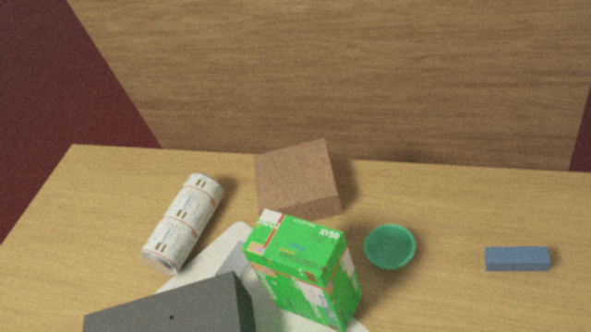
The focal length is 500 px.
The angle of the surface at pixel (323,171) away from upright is 90°.
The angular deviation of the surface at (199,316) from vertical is 90°.
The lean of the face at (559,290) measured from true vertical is 90°.
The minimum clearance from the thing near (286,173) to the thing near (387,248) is 5.3 cm.
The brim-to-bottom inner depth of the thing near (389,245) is 1.2 cm.
